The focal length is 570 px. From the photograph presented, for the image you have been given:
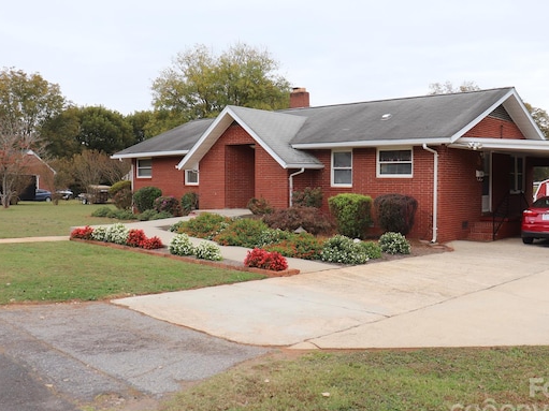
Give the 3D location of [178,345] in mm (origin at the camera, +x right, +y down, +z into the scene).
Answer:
(-1047, 1533, 6313)

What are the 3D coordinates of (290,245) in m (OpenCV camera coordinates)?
(0.39, 0.95, 13.61)

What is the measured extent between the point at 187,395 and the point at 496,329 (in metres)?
4.02

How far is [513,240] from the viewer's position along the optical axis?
58.2 ft

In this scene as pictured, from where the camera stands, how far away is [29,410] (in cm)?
450

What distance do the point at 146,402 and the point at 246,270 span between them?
258 inches

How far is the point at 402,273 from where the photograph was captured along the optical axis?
11.4 m

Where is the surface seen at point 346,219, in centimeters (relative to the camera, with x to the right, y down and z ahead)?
(210, 41, 1660)

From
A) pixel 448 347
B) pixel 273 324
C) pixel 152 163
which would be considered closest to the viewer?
pixel 448 347

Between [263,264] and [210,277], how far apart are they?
49.9 inches

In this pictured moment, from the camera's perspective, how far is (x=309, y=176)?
19.9 meters

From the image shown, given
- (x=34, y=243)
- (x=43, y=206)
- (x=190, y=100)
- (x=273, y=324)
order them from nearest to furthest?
(x=273, y=324), (x=34, y=243), (x=43, y=206), (x=190, y=100)

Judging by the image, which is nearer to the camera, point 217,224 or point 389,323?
point 389,323

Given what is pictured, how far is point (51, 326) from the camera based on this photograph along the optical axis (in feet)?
23.2

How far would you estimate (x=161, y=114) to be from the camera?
2078 inches

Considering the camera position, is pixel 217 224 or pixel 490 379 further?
pixel 217 224

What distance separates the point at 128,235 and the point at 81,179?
31.9m

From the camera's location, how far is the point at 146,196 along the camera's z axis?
1002 inches

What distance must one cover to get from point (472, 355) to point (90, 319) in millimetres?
4721

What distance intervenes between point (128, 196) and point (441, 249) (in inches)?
661

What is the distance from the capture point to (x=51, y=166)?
51594mm

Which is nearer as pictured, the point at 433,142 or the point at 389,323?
the point at 389,323

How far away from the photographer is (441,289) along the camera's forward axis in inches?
383
